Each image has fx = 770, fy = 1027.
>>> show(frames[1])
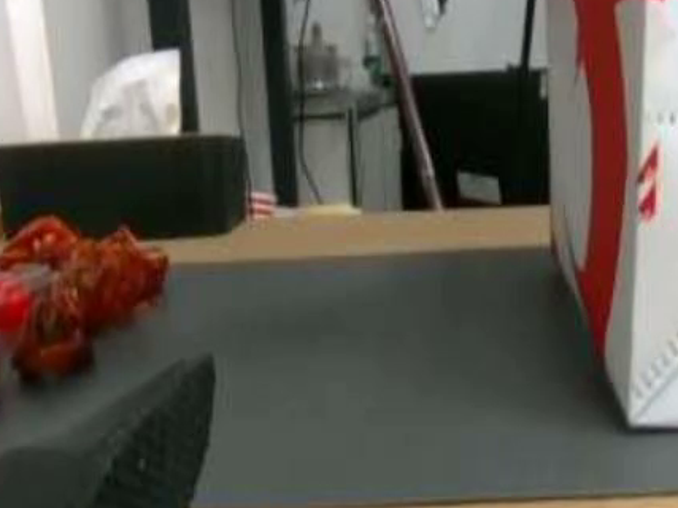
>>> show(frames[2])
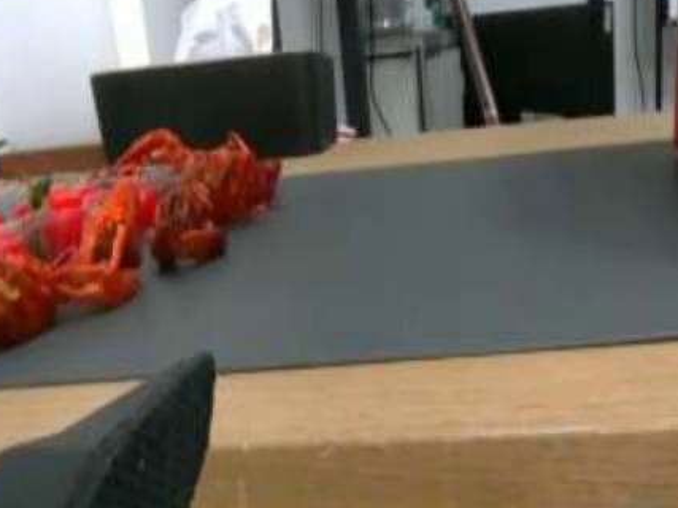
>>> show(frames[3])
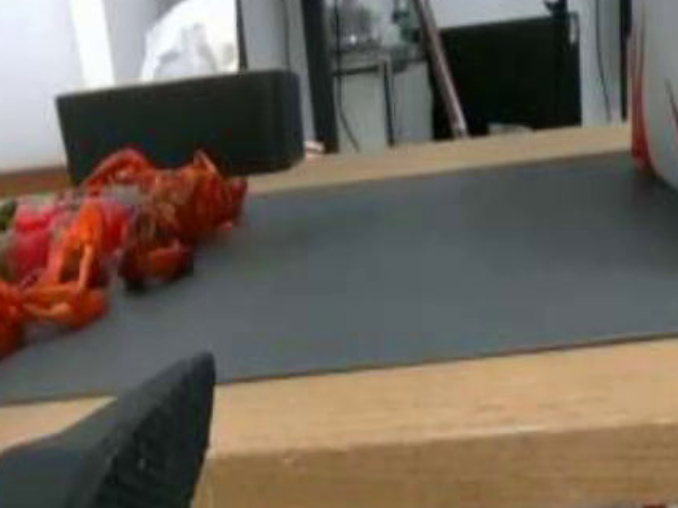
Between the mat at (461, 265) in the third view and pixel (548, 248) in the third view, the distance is 5 centimetres.
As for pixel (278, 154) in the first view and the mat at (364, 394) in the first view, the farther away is pixel (278, 154) in the first view.
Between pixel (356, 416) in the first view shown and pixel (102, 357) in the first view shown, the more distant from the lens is pixel (102, 357) in the first view shown.
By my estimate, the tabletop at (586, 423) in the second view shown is 21 centimetres from the camera.
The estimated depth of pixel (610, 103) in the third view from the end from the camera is 32 centimetres.
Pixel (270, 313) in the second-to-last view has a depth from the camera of 34 centimetres.
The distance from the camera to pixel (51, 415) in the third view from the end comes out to 40 centimetres.
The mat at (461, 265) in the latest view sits 39 centimetres from the camera.
